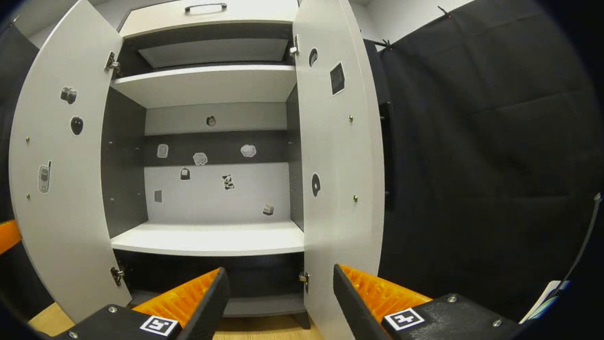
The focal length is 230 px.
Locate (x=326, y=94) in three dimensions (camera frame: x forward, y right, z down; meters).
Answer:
(0.353, 0.043, -0.143)

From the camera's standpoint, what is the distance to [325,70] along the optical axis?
1.120 ft

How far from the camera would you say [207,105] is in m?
0.715

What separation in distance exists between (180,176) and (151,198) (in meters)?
0.151

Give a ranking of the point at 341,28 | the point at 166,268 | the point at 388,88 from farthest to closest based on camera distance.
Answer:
1. the point at 388,88
2. the point at 166,268
3. the point at 341,28

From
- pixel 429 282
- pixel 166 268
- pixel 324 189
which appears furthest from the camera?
pixel 429 282

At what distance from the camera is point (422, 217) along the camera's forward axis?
100.4 centimetres

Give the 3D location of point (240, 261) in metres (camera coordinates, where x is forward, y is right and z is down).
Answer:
(0.730, -0.217, 0.387)

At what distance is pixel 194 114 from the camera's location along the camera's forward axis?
70.2 cm

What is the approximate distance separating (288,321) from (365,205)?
605mm

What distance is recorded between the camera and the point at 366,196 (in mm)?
255

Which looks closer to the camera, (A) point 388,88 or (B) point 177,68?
(B) point 177,68

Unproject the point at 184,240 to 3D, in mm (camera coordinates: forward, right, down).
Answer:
(487, -297, 210)

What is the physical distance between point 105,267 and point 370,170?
60.9 cm

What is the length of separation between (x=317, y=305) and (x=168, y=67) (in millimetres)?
988

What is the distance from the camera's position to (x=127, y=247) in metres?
0.384

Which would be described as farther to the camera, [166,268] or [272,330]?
[166,268]

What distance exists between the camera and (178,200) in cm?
68.4

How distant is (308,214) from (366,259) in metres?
0.232

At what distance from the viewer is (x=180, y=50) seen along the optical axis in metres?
0.547

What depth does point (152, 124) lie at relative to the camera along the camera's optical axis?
2.149 ft

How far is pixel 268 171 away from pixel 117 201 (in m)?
0.520

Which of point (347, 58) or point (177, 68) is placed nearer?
point (347, 58)
